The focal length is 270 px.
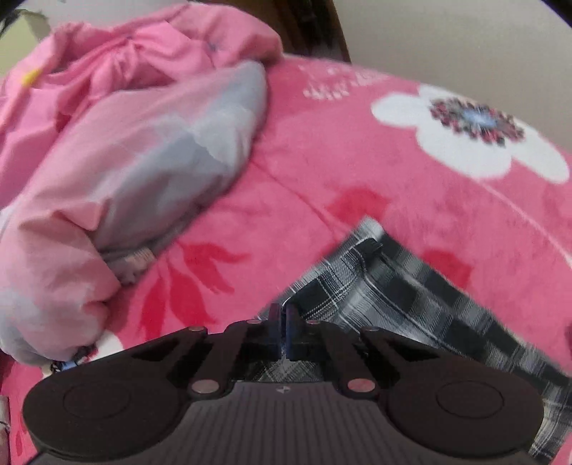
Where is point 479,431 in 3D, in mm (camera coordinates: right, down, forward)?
(41, 39, 34)

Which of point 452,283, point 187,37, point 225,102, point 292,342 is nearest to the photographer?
point 292,342

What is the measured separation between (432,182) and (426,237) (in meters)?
0.059

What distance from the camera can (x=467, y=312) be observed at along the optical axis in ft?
0.445

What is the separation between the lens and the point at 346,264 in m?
0.183

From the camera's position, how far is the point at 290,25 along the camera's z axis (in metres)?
1.623

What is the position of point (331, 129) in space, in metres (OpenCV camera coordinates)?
(0.053, -0.137, 0.289)

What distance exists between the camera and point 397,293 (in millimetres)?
162

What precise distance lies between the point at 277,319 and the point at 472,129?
285 millimetres

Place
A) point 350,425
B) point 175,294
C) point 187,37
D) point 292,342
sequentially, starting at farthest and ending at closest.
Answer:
point 187,37 > point 175,294 > point 292,342 > point 350,425

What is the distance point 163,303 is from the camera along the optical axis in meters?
0.227

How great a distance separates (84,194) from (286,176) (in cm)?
19.9

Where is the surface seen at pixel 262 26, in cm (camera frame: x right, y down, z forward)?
(-5.0, -47.2, 42.6)

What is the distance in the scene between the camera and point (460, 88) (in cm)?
80.9

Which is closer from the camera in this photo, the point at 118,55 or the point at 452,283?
the point at 452,283

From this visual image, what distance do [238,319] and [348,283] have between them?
8.5 cm

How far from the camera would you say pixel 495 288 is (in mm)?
137

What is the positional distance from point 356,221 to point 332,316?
7.9cm

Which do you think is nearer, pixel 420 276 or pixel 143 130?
pixel 420 276

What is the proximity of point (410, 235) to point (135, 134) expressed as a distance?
0.916ft

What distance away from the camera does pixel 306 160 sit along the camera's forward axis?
270 millimetres

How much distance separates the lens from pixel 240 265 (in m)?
0.222

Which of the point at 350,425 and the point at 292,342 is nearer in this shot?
the point at 350,425
